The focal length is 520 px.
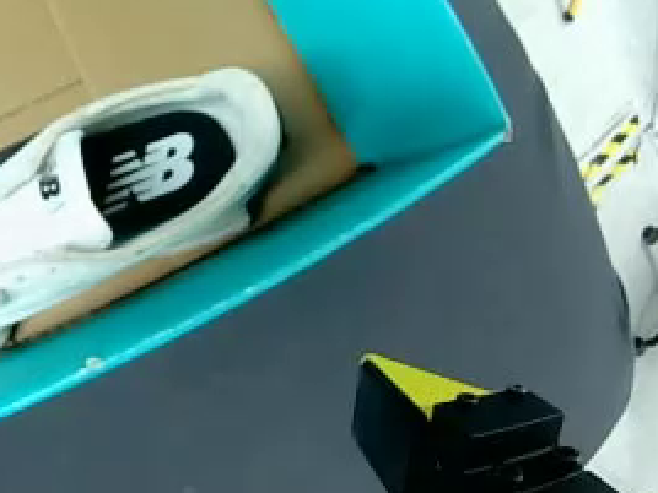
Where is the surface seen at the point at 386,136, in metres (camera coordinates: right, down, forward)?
(0.036, -0.064, 0.306)

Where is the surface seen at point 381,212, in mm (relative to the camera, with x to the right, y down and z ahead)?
(20, -13, 200)

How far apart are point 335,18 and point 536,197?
0.256 metres

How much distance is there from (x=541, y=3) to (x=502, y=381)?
1545 mm

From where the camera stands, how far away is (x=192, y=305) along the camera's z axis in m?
0.187

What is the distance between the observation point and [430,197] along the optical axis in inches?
15.45

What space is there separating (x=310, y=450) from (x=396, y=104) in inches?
9.38

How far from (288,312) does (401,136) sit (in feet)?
0.448

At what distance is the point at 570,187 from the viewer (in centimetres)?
46.1

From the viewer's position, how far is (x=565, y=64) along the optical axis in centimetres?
155.9

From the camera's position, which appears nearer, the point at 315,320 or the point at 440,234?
the point at 315,320

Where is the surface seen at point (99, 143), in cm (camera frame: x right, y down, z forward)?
(-10.4, -4.7, 21.8)

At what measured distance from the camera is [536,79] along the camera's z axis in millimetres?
447

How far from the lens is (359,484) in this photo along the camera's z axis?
372 millimetres

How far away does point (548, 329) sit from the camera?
44.8 cm

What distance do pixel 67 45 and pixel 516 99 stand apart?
37.0 centimetres

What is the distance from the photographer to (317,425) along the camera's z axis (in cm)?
35.6

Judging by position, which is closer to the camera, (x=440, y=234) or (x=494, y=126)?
(x=494, y=126)

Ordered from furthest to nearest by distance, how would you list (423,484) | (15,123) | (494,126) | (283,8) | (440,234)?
(440,234), (283,8), (15,123), (494,126), (423,484)

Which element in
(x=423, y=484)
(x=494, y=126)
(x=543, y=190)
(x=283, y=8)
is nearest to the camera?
(x=423, y=484)

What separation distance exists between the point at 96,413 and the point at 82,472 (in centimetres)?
4.5

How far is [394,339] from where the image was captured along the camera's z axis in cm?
37.9

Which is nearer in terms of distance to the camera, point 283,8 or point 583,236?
point 283,8
